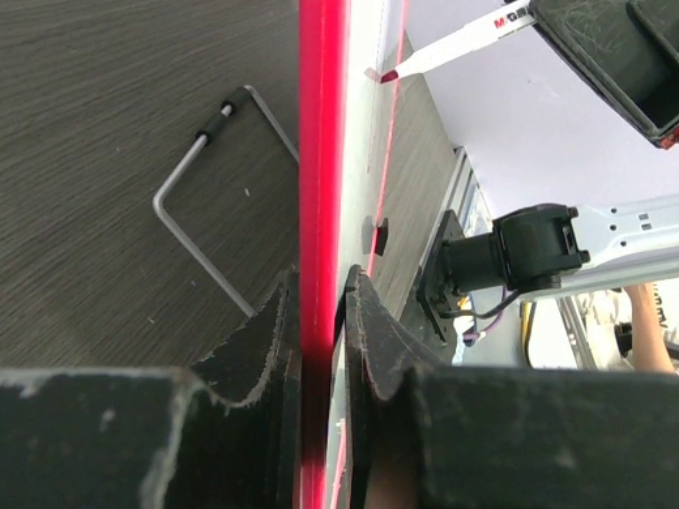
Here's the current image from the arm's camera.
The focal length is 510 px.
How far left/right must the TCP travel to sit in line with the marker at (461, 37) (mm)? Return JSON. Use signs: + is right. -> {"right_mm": 51}
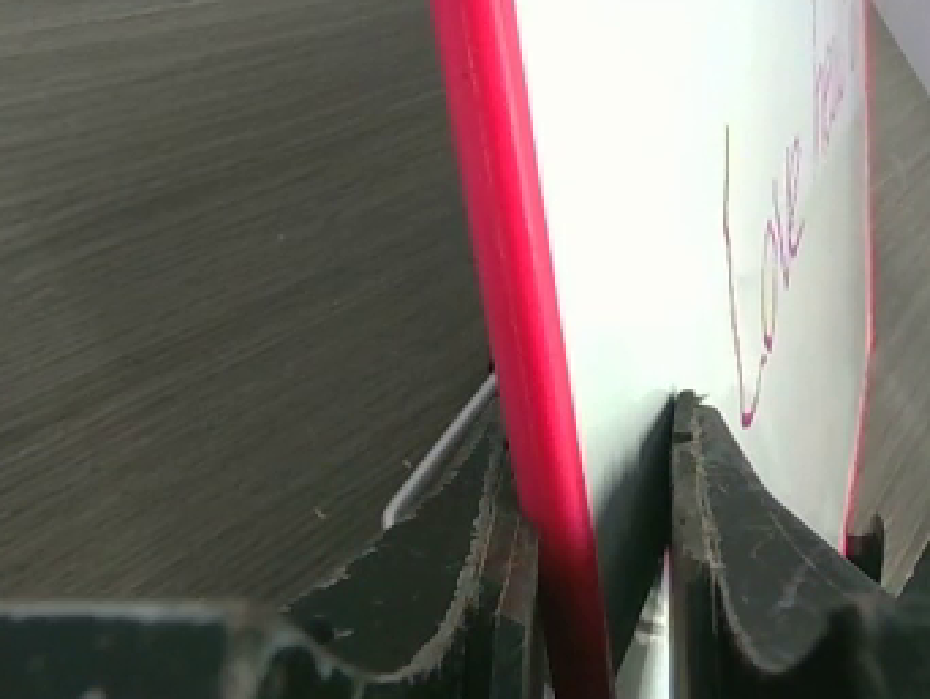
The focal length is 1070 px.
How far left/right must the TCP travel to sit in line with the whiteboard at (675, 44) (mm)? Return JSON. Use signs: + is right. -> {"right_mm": 11}
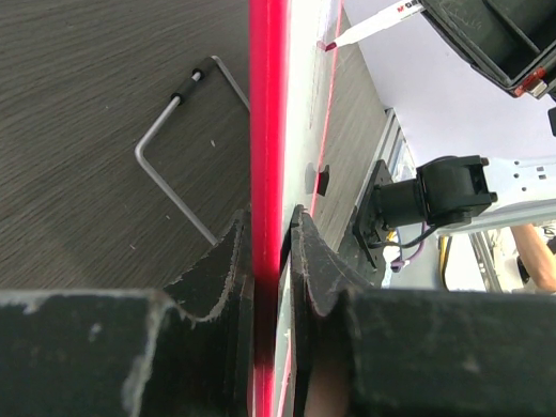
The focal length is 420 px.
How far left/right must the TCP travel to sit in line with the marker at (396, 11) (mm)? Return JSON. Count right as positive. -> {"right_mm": 69}
